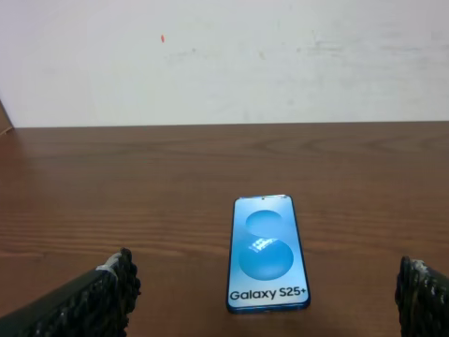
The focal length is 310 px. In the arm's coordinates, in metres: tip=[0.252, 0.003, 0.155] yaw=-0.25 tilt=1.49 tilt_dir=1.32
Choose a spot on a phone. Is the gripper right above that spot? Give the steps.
Phone: pixel (267, 280)
Going straight down, the gripper lands: below the image
Error right in the image ≈ -0.004 m
Error up in the image ≈ 0.126 m
Image right, in the arm's axes = (cos(yaw), sin(yaw)) = (cos(-0.25), sin(-0.25)) = (0.969, -0.247)
Image up, in the arm's axes = (-sin(yaw), cos(yaw)) = (0.247, 0.969)
Move = error right × image right + error up × image up = -0.004 × (0.969, -0.247) + 0.126 × (0.247, 0.969) = (0.027, 0.123) m
Target = tip + move = (0.252, 0.003) + (0.027, 0.123) = (0.279, 0.126) m
Distance to move = √(0.027² + 0.123²) = 0.126 m
Lined up (within 0.02 m)? 0.126 ≥ 0.02, so no
